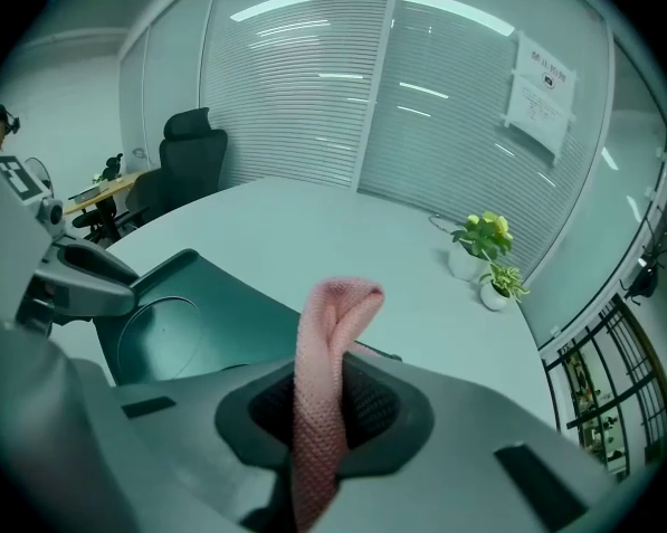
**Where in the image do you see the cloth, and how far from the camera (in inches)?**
<326, 365>, 3.0 inches

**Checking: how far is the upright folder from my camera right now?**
Upright folder not visible

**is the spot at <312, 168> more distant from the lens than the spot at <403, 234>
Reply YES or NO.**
YES

